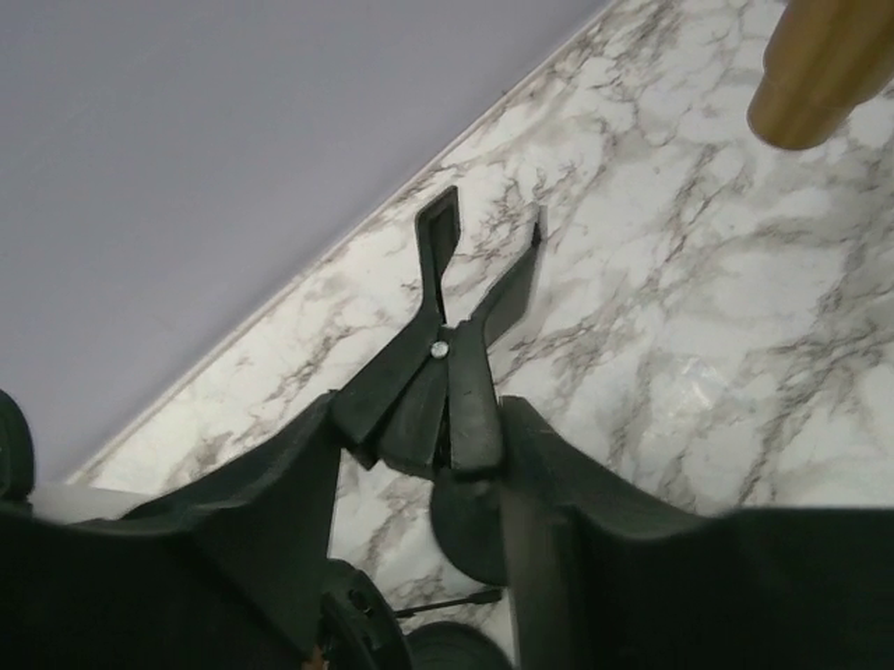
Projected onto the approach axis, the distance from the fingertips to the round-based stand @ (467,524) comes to 7.5 centimetres.
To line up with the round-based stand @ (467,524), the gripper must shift right.
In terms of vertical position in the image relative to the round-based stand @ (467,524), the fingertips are further up.
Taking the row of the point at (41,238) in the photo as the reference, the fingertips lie below it.
